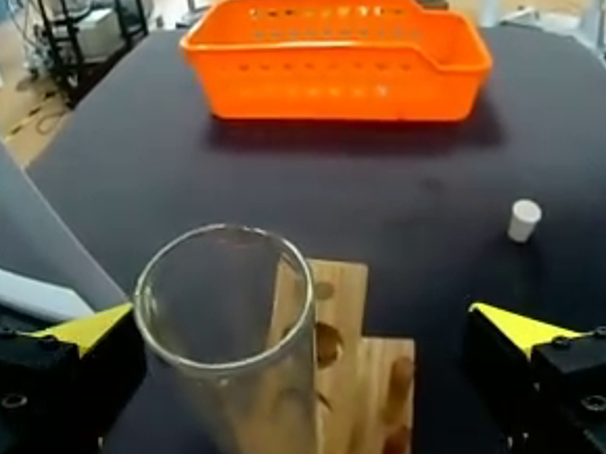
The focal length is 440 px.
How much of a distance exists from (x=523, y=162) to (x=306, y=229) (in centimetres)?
20.8

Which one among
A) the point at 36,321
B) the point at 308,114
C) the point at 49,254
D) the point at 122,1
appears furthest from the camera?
the point at 122,1

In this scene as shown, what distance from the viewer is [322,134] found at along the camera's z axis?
1.358 feet

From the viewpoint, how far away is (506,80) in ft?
1.518

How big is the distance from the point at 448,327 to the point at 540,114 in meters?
0.281

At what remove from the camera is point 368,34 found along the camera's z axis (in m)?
0.478

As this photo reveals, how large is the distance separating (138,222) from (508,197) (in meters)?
0.304

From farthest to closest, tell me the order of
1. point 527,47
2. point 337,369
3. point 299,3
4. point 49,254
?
point 527,47 → point 299,3 → point 49,254 → point 337,369

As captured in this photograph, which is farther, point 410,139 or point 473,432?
point 410,139

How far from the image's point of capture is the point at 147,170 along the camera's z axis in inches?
15.54

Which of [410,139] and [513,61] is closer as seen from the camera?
[410,139]

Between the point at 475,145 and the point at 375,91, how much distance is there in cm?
10.7

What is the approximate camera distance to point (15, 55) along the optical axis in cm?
275.0

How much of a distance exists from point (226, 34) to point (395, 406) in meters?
0.434

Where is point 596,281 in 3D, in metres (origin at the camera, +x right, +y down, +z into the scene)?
(0.211, 0.049, 0.272)

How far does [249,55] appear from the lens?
0.371 m

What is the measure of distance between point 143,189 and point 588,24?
240.5 centimetres

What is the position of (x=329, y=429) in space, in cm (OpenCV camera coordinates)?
(0.9, 7.6, 15.2)

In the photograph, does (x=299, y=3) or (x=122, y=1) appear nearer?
(x=299, y=3)

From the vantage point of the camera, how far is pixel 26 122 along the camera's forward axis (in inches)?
78.87

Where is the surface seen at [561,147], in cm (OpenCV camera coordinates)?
(25.0, -6.7, 37.3)

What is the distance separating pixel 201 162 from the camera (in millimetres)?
398

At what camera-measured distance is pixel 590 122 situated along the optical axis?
0.397 meters
